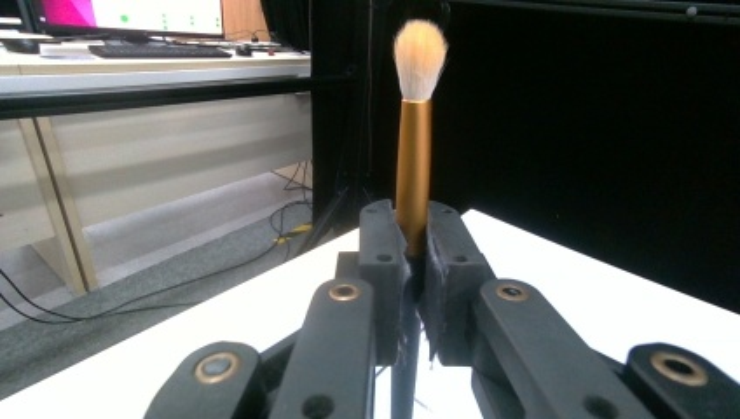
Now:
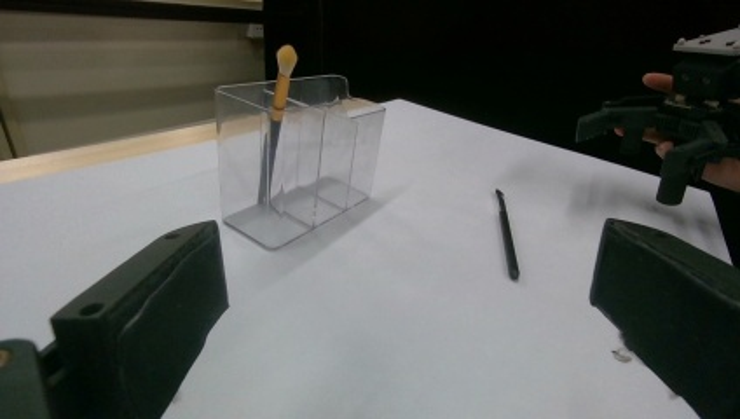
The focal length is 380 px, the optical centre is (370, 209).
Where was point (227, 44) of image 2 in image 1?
[274, 102]
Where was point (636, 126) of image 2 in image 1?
out of view
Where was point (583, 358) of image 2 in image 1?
out of view
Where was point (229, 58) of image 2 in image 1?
[275, 115]
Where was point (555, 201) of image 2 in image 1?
out of view
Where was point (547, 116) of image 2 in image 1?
[626, 188]
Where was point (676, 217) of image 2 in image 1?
out of view
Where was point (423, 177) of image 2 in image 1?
hidden
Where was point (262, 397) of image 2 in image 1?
out of view
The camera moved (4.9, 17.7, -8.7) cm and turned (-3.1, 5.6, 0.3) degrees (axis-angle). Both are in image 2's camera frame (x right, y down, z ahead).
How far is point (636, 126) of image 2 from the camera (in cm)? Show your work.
Match in image 1: out of view, so can't triangulate
Depth ≈ 38.9 cm
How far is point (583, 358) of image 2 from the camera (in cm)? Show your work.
Match in image 1: out of view, so can't triangulate
Depth ≈ 22.4 cm
